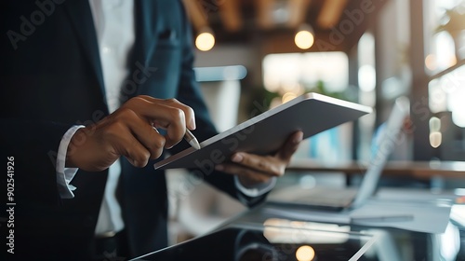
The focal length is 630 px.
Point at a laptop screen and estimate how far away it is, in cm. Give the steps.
Position in the image: (383, 150)
Endpoints: (356, 207), (405, 97)
Size in the image = sqrt((405 - 356)^2 + (207 - 97)^2) = 120 px
Actual size: about 21.4 cm
Distance = focal length * actual size / size in the image = 630 * 21.4 / 120 = 112.3 cm
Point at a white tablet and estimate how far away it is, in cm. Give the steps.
Position in the image: (268, 130)
Endpoints: (156, 168), (366, 106)
Size in the image = sqrt((366 - 156)^2 + (168 - 106)^2) = 219 px
Actual size: about 27.8 cm
Distance = focal length * actual size / size in the image = 630 * 27.8 / 219 = 80.0 cm
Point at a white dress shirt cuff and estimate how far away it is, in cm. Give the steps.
Position in the image: (60, 164)
Endpoints: (63, 198), (70, 128)
Size in the image = sqrt((70 - 63)^2 + (198 - 128)^2) = 70 px
Actual size: about 8.0 cm
Distance = focal length * actual size / size in the image = 630 * 8.0 / 70 = 72.0 cm
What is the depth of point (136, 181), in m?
0.931
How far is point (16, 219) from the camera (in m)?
0.737
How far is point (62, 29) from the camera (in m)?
0.815
